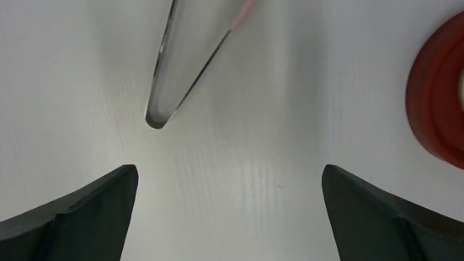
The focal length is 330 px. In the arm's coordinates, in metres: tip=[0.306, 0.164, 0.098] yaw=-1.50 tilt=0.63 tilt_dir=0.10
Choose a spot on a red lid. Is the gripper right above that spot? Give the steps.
Red lid: at (456, 102)
Going straight down, the gripper lands at: (233, 128)
Gap right in the image ≈ 0.150 m
Gap up in the image ≈ 0.018 m
Image right, in the arm's axes = (cos(yaw), sin(yaw)) = (cos(-1.50), sin(-1.50)) = (0.071, -0.997)
Image up, in the arm's axes = (-sin(yaw), cos(yaw)) = (0.997, 0.071)
Move = gap right × image right + gap up × image up = 0.150 × (0.071, -0.997) + 0.018 × (0.997, 0.071) = (0.029, -0.148) m
Goal = tip + move = (0.306, 0.164) + (0.029, -0.148) = (0.335, 0.016) m
Length of the move = √(0.029² + (-0.148)²) = 0.151 m
Lined up (within 0.02 m)? 0.151 ≥ 0.02, so no
